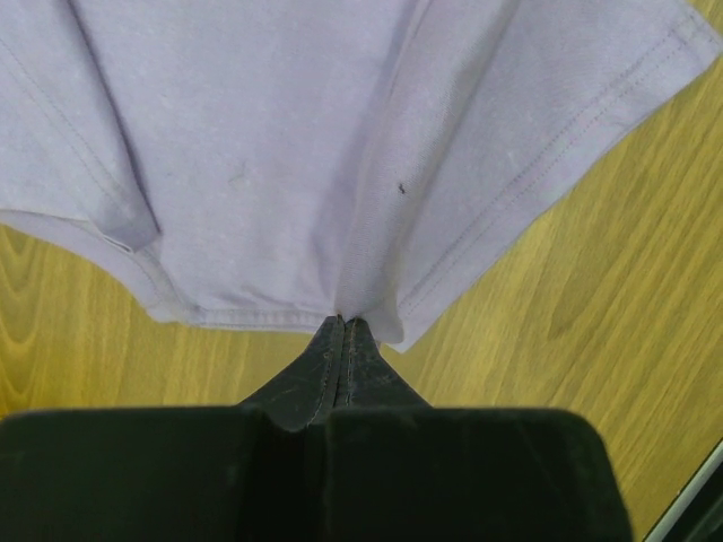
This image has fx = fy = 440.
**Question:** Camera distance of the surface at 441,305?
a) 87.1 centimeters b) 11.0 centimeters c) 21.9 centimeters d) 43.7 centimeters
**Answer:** c

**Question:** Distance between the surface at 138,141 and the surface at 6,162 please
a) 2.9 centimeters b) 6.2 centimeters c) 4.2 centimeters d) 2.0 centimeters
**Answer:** b

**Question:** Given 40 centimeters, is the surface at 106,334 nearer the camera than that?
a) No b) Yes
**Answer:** b

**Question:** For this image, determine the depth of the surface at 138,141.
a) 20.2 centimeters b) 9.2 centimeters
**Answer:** a

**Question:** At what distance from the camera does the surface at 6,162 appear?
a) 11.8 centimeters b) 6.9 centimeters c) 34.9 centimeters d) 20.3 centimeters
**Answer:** d

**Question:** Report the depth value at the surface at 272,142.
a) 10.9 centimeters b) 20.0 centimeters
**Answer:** b

